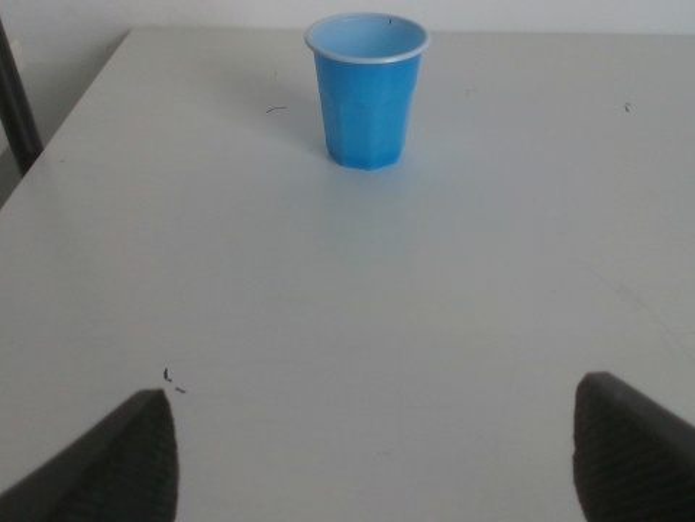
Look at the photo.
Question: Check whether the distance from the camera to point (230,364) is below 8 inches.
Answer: nope

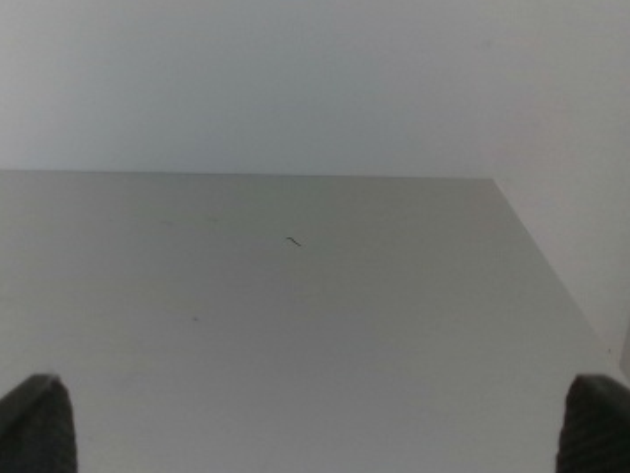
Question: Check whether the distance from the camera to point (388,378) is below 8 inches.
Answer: nope

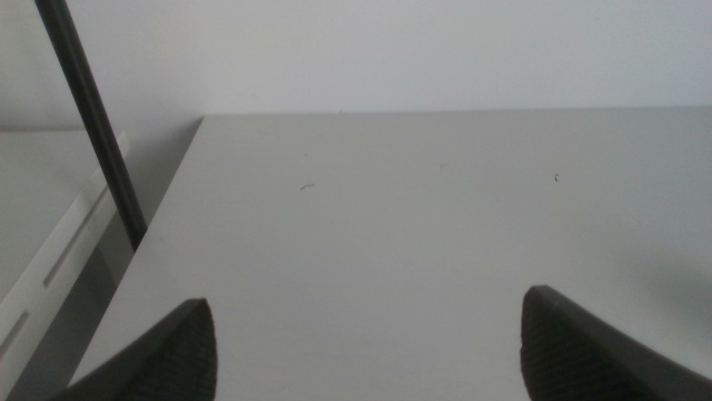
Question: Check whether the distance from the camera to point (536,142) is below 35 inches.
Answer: yep

